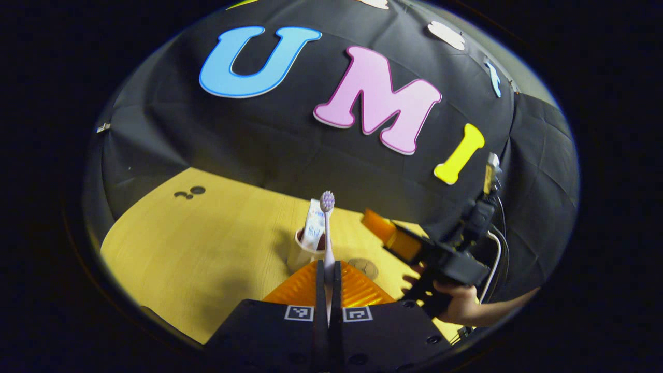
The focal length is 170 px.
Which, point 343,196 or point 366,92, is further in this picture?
point 343,196

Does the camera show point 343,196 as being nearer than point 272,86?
No

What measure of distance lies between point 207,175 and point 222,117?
0.25m

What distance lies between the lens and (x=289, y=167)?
0.50 m

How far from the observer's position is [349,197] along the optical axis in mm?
578

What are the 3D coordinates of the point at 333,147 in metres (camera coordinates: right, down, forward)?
(0.012, -0.144, 0.465)

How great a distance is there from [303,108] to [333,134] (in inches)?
4.67

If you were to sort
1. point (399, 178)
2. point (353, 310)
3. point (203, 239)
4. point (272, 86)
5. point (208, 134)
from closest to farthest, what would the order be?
point (353, 310)
point (203, 239)
point (272, 86)
point (208, 134)
point (399, 178)

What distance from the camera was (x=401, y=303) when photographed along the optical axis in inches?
2.46

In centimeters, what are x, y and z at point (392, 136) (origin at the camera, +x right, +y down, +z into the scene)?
(19.3, -18.9, 45.6)

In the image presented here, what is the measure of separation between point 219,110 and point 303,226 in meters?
0.47

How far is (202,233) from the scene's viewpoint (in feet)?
0.91

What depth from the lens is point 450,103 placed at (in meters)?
0.39

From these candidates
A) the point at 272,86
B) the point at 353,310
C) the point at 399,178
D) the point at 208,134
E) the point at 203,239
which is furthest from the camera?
the point at 399,178

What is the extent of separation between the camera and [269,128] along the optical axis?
1.353 feet

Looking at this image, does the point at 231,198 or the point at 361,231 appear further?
the point at 361,231

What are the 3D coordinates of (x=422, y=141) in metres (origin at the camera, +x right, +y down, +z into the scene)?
(0.313, -0.189, 0.473)

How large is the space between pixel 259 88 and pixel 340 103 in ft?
0.74

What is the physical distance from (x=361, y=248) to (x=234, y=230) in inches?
13.45

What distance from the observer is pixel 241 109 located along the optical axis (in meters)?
0.36

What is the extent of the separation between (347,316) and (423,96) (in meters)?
0.59

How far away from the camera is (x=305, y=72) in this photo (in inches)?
12.74

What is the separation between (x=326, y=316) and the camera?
0.201 ft
